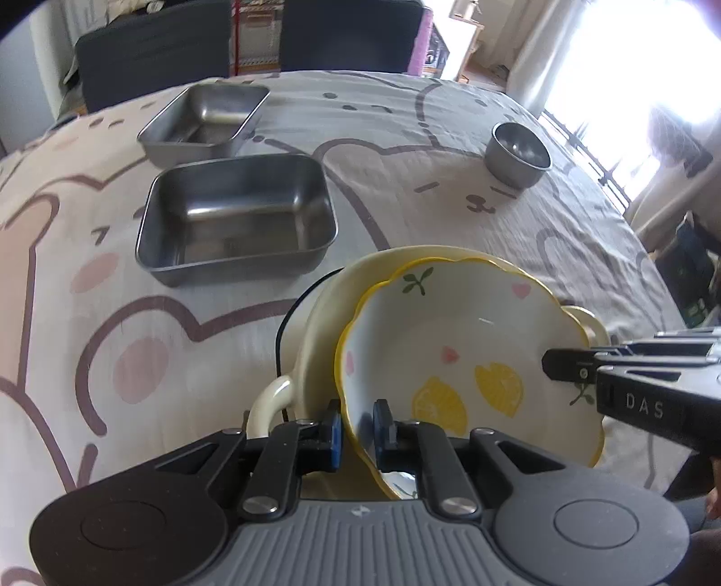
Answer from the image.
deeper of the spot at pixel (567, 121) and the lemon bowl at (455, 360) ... The spot at pixel (567, 121).
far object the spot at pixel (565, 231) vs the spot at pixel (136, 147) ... The spot at pixel (565, 231).
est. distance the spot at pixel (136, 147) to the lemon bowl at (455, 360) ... 40 cm.
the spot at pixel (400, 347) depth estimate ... 18 cm.
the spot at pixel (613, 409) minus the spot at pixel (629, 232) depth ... -28 cm.
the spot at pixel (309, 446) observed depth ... 9 cm.
